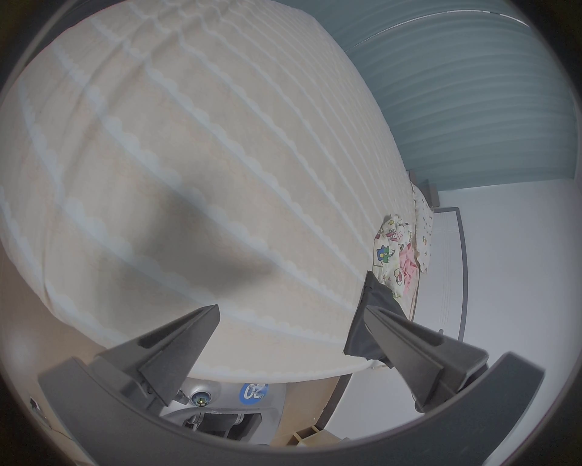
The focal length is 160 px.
### From the camera, how far is point (336, 305)?
A: 54.5 cm
B: 27.9 cm
B

### I'd like the distance from the camera to point (377, 284).
A: 218.2 cm
B: 67.6 cm
C: 121.4 cm
D: 37.6 cm
D

### What's the depth to point (165, 197)?
A: 5.4 cm
B: 11.8 cm
C: 25.4 cm
D: 2.5 cm
B

### Tell me how far into the scene point (292, 356) sits, measured from the camera.
A: 13.9 cm
B: 6.7 cm
C: 9.6 cm
D: 20.1 cm
D

### Camera-to-point (215, 249) range?
A: 3.3 cm
B: 9.0 cm
C: 14.8 cm
D: 5.4 cm
C

